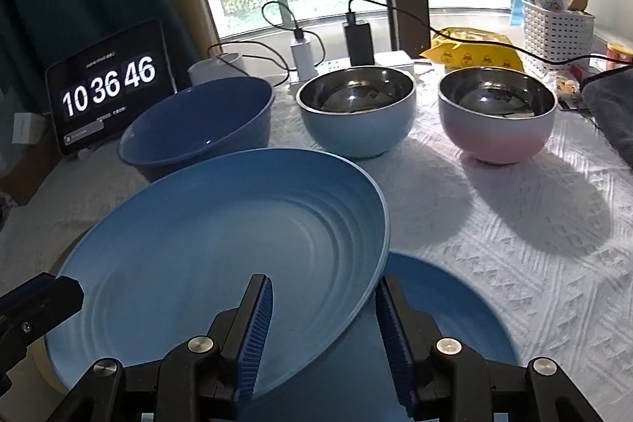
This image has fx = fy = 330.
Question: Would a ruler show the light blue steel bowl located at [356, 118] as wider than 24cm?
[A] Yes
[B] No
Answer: [B] No

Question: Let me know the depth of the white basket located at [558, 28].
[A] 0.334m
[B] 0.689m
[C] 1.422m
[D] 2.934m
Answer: [A] 0.334m

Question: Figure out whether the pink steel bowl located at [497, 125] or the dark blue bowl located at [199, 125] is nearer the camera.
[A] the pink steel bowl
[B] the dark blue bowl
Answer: [A] the pink steel bowl

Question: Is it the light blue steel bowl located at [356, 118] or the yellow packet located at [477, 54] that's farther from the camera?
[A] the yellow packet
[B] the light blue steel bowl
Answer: [A] the yellow packet

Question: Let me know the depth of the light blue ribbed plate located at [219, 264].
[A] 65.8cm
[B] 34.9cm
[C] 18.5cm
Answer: [C] 18.5cm

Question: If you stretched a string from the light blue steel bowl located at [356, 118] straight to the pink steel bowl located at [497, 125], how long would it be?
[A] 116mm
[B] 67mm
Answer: [A] 116mm

